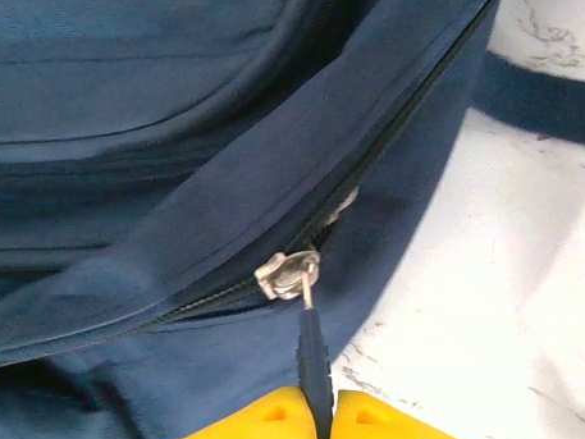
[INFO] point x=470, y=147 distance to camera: 0.178 metres.
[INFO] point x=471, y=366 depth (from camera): 0.161 metres.
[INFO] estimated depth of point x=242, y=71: 0.124 metres.
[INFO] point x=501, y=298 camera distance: 0.163 metres.
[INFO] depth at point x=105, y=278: 0.108 metres.
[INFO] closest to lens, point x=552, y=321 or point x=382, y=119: Point x=382, y=119.
